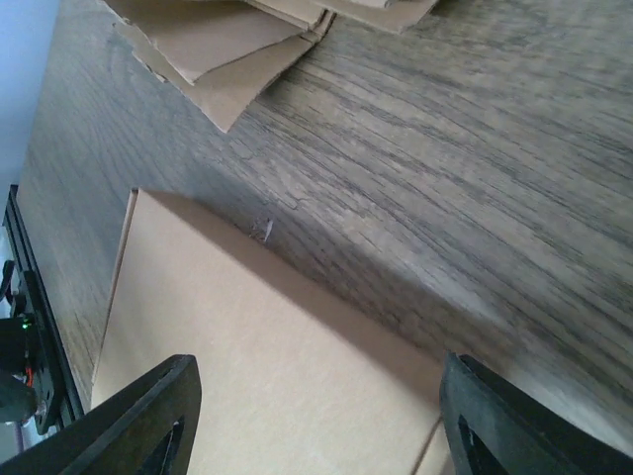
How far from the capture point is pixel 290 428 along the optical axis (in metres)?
0.135

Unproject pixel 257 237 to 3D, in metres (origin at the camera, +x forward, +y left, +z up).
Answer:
(0.195, 0.029, 0.000)

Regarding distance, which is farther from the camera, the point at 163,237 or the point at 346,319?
the point at 163,237

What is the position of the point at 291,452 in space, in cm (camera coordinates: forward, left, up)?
(13.4, 0.8, -7.5)

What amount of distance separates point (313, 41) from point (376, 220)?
0.089 m

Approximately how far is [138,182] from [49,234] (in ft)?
0.754

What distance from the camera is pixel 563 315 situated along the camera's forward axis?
106 mm

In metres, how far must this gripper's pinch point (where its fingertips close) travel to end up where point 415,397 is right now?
0.030

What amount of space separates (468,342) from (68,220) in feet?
1.363

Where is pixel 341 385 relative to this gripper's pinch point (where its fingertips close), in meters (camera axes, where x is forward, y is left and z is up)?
(0.026, -0.007, -0.012)

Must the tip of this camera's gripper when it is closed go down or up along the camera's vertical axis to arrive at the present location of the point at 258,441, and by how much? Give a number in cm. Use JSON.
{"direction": "down", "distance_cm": 4.3}

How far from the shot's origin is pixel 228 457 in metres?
0.157

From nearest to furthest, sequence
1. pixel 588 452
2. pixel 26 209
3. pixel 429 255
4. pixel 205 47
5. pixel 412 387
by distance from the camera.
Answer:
pixel 588 452, pixel 412 387, pixel 429 255, pixel 205 47, pixel 26 209

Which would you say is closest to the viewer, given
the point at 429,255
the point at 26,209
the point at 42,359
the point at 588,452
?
the point at 588,452

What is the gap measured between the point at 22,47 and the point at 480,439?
0.695m

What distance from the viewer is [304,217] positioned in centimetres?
17.5

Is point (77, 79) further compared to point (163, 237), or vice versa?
point (77, 79)

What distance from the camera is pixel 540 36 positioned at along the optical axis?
115 mm

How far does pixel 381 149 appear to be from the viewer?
5.88 inches

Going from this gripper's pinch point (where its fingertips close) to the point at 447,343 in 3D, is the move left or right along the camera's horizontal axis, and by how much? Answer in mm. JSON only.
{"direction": "right", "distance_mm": 42}

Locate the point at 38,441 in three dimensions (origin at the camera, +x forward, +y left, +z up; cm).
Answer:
(40.6, 29.4, -21.7)

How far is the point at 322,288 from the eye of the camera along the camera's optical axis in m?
0.163

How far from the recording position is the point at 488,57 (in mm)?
124

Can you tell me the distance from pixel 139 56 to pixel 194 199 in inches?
3.50

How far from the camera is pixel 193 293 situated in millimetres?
175

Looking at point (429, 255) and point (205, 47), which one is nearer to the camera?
point (429, 255)

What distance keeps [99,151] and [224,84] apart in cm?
23.1
